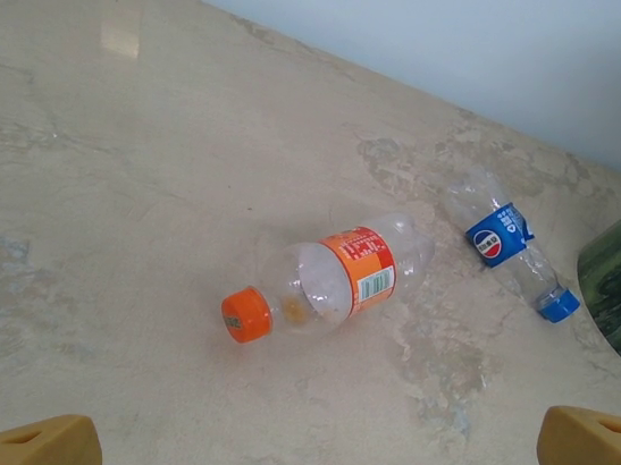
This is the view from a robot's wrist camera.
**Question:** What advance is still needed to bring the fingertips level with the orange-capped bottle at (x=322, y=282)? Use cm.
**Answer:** 17.6

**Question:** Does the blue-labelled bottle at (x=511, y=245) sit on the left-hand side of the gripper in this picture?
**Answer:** no

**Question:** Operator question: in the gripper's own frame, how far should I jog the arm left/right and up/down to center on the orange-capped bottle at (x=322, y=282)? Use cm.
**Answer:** 0.5 to the right and 5.7 down

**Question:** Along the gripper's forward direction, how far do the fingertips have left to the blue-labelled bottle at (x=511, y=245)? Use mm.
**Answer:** 286

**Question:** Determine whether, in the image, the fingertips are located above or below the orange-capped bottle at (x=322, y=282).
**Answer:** below

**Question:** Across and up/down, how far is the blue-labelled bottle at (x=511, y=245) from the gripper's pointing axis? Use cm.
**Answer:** 17.1 to the right and 7.8 down

